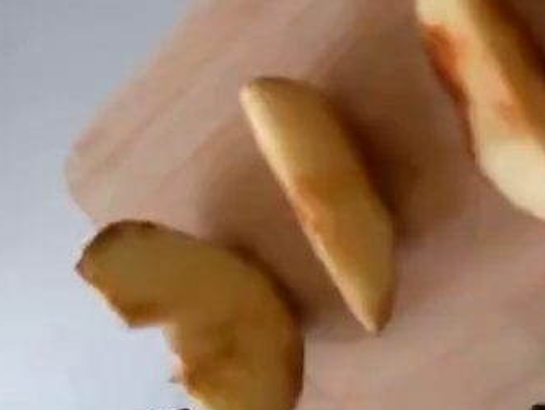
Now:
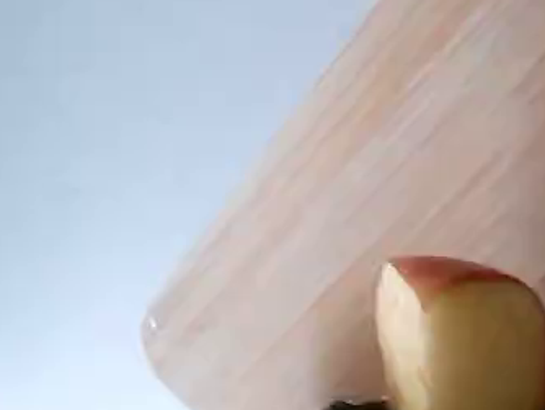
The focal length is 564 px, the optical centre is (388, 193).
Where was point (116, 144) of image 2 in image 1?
[62, 73]
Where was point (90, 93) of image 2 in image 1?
[44, 29]
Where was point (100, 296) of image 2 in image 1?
[32, 201]
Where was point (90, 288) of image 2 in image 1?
[24, 193]
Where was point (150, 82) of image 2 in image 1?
[97, 26]
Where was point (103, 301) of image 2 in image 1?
[35, 205]
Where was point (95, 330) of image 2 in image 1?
[24, 231]
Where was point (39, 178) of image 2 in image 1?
out of view
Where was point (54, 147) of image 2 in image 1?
[7, 70]
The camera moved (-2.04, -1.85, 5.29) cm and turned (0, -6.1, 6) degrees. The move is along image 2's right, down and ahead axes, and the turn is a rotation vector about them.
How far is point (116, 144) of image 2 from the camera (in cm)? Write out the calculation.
Same point in image 1: (62, 73)
Lens distortion: small
Without the rotation = (62, 73) rotated by (0, 6.1, -6) degrees = (128, 109)
Parallax in y = 109 - 144 = -35 px
Pixels from centre = 109 - 193 = -84 px
Depth = (focal length · move down - pixels from centre · move ahead) / parallax = (564 · (-1.85) - (-84) · 5.29) / (-35) = (-1043.4 - (-444.36)) / (-35) = -599.04 / (-35) = 17.1 cm
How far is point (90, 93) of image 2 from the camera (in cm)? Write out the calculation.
Same point in image 1: (44, 29)
Lens distortion: small
Without the rotation = (44, 29) rotated by (0, 6.1, -6) degrees = (108, 70)
Parallax in y = 70 - 93 = -23 px
Pixels from centre = 70 - 193 = -123 px
Depth = (focal length · move down - pixels from centre · move ahead) / parallax = (564 · (-1.85) - (-123) · 5.29) / (-23) = (-1043.4 - (-650.67)) / (-23) = -392.73 / (-23) = 17.1 cm
